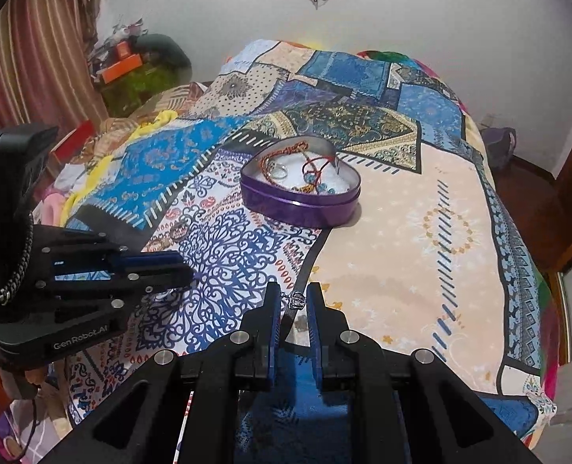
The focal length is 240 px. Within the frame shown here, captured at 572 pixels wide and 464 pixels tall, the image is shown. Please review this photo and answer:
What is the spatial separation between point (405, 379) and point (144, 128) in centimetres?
72.9

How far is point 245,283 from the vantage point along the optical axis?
0.163 meters

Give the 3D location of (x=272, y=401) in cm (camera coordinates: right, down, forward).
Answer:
(-0.7, 8.6, 10.2)

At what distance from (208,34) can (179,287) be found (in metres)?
1.777

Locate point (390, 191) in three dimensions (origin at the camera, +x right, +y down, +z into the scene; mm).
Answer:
(104, -40, 225)

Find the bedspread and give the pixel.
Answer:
[415,246]

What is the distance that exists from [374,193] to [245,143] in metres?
0.173

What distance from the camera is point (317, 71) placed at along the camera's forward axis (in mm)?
621

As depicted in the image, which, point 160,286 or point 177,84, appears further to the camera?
point 177,84

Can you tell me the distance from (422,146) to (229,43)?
158.6 cm

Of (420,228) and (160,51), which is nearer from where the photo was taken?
(420,228)

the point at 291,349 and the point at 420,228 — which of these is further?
the point at 420,228

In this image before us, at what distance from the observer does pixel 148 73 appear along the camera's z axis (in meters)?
1.185

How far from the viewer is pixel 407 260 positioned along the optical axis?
17.3 centimetres

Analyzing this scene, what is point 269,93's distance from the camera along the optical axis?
1.872 feet

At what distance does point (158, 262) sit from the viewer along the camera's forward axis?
6.15 inches

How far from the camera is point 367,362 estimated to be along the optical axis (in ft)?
0.212

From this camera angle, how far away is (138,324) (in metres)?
0.142
